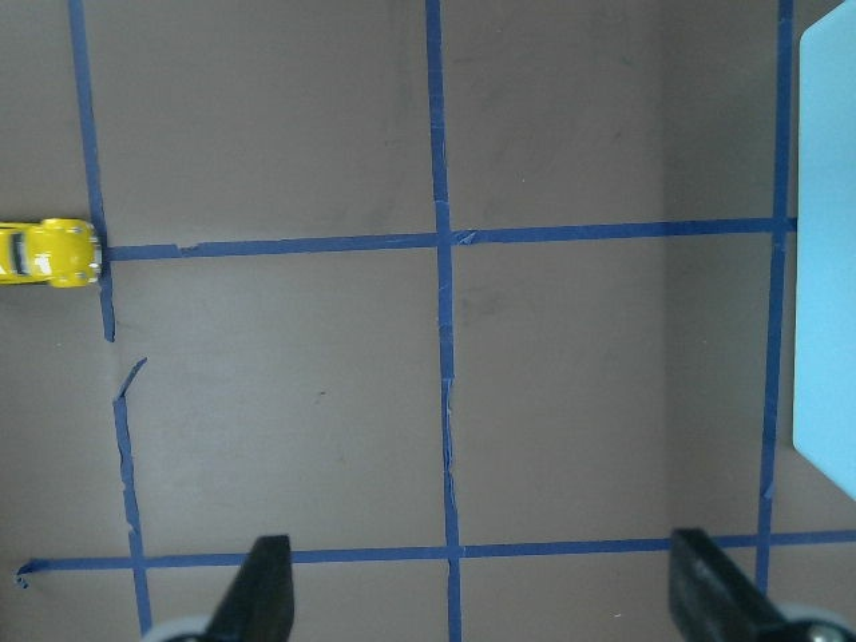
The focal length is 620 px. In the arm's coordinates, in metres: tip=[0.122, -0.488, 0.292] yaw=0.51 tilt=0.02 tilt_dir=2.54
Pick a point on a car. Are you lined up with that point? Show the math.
Car: pixel (55, 250)
Going straight down, the gripper lands at: (452, 363)
Offset right in the picture ≈ -0.269 m
Offset up in the picture ≈ 0.087 m
Picture right, in the arm's axes = (cos(yaw), sin(yaw)) = (cos(0.51), sin(0.51)) = (0.873, 0.488)
Picture up, in the arm's axes = (-sin(yaw), cos(yaw)) = (-0.488, 0.873)
Move = offset right * picture right + offset up * picture up = -0.269 * (0.873, 0.488) + 0.087 * (-0.488, 0.873) = (-0.277, -0.055) m
New position = tip + move = (0.122, -0.488) + (-0.277, -0.055) = (-0.155, -0.543) m
Length of the move = sqrt((-0.277)^2 + (-0.055)^2) = 0.282 m
Lined up (within 0.02 m)? 0.282 >= 0.02, so no
